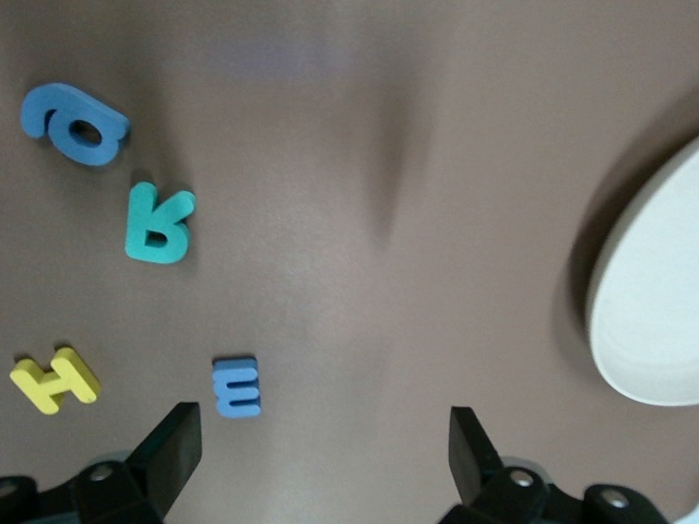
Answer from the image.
Input: What's the offset between my fingertips and the rounded blue letter seen at column 74, row 127, per axis of my own frame in millimeters?
Output: 97 millimeters to the left, then 116 millimeters up, then 7 millimeters forward
